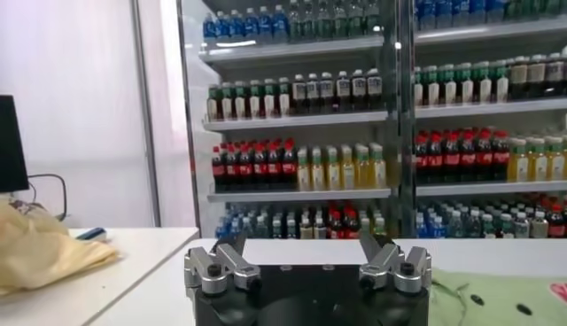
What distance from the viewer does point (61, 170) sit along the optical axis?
2.342m

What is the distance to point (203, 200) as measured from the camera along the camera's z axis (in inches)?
58.90

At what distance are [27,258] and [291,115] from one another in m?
1.151

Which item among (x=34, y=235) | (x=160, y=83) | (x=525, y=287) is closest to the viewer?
(x=525, y=287)

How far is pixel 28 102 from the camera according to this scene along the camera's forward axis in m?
2.289

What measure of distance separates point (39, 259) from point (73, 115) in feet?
7.349

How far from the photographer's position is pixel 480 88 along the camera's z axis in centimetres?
132.5

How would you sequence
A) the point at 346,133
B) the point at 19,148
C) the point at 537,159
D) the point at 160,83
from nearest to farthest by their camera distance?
1. the point at 19,148
2. the point at 537,159
3. the point at 346,133
4. the point at 160,83

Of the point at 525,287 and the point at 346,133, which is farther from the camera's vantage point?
the point at 346,133

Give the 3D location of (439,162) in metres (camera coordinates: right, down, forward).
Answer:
(0.728, -0.025, 1.354)

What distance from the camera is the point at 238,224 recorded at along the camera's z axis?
1.506 m

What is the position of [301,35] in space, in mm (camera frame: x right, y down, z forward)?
(89, -649, 1436)

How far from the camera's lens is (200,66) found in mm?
1477

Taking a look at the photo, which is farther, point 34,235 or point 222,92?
point 222,92

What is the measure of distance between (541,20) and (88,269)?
6.109 ft

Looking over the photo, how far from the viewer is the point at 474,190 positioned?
1.315m

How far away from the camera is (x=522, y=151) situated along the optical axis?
1297 mm

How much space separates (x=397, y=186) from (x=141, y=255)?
107.9cm

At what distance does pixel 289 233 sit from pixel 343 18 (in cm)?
107.7

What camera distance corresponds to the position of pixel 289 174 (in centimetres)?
145.5

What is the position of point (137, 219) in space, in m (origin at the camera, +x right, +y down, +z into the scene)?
(-1.173, 0.413, 2.338)

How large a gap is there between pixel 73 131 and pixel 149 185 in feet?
2.415

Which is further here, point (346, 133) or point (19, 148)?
point (346, 133)
